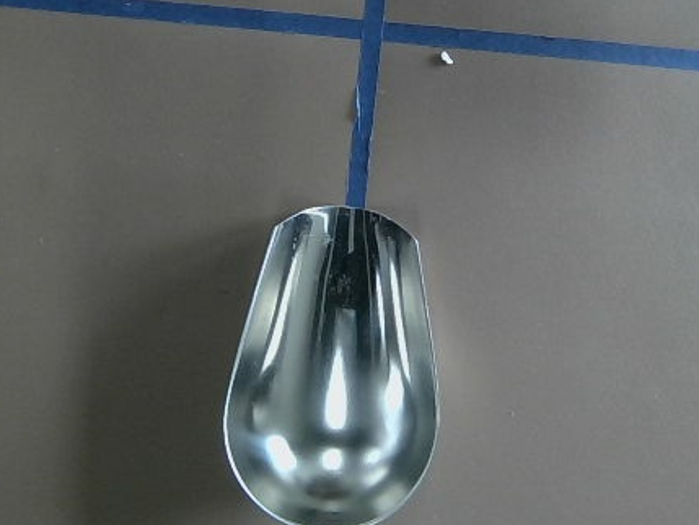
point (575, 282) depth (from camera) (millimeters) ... 378
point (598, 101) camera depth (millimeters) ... 370
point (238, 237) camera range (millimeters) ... 381
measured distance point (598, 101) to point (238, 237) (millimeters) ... 193
